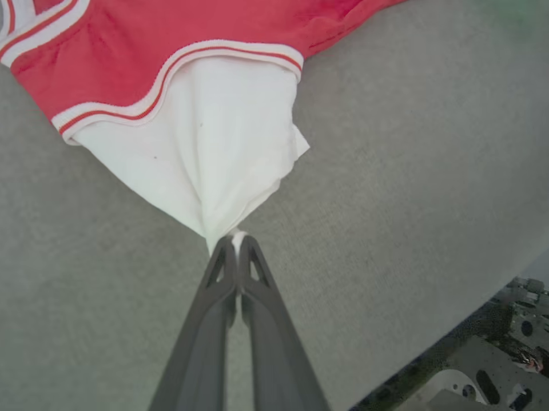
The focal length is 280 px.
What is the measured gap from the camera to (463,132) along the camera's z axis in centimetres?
26.5

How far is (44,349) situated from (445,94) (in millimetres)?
375

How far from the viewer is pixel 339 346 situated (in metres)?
0.208

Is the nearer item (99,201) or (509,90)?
(99,201)

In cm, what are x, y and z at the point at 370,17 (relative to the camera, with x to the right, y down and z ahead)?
(9.3, -18.4, 27.6)

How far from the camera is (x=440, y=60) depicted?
280 mm

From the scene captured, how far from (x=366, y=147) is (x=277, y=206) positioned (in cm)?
9.1

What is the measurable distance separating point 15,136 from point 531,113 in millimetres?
463

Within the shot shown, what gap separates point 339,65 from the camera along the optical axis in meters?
0.252

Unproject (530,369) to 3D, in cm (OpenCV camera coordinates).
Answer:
(38.0, 24.4, 44.3)

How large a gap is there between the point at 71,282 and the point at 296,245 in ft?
0.507

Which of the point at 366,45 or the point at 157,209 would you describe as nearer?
the point at 157,209

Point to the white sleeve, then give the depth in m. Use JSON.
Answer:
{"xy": [209, 149], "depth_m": 0.158}

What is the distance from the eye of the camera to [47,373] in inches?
6.22

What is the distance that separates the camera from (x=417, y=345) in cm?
22.2

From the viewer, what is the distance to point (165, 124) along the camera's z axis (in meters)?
0.169

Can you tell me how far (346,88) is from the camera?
24.7 cm
